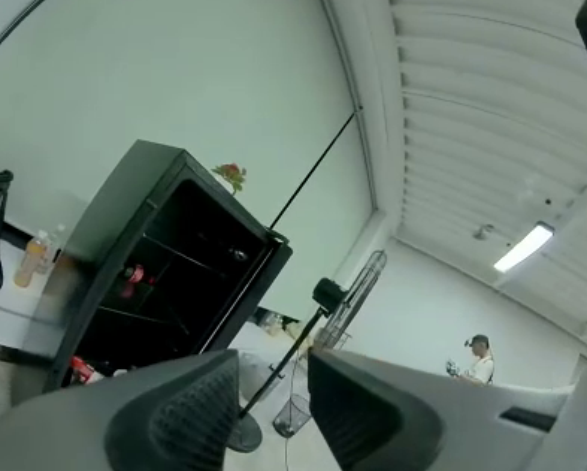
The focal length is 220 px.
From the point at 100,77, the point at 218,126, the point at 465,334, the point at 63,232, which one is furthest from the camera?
the point at 465,334

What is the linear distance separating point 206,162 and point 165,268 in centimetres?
60.3

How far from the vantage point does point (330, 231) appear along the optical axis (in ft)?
8.099

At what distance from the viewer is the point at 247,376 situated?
5.535 ft

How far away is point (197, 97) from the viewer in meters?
0.893

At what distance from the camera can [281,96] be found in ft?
4.109

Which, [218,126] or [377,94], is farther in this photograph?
[377,94]

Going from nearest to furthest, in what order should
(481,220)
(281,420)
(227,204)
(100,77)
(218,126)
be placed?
(227,204) < (100,77) < (218,126) < (281,420) < (481,220)

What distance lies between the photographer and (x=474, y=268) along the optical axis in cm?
320.1

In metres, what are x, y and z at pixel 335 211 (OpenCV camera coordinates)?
(0.442, -0.252, 2.365)

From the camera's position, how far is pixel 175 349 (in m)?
0.583

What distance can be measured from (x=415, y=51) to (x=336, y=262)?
2.449 meters

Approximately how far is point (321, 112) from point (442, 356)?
3643mm

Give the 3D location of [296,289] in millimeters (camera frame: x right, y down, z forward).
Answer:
(36, 581, 2392)

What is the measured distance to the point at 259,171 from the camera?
4.489 ft

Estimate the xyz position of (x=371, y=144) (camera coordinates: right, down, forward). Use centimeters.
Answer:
(83.3, -96.8, 227.5)

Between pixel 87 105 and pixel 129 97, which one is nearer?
pixel 87 105

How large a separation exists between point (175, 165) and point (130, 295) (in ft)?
1.725

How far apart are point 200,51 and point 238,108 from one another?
1.112 ft

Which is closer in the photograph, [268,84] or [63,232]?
[63,232]

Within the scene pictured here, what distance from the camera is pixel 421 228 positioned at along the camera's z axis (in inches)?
139.16

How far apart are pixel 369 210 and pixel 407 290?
152.3cm

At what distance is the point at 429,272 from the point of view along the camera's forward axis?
350.9 centimetres
